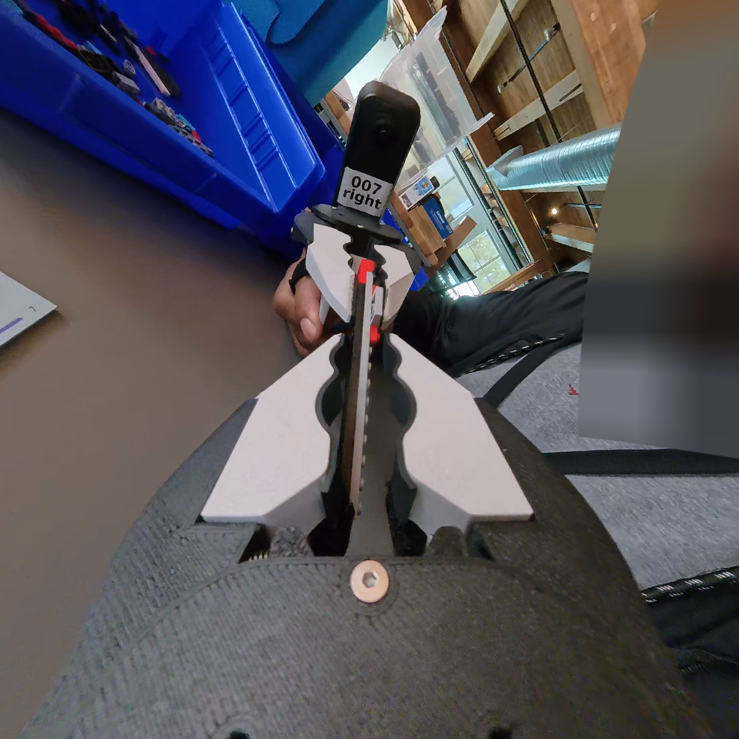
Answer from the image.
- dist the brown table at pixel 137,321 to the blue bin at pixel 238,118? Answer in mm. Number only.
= 260
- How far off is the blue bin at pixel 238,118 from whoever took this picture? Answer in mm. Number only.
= 309
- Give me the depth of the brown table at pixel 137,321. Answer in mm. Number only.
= 172
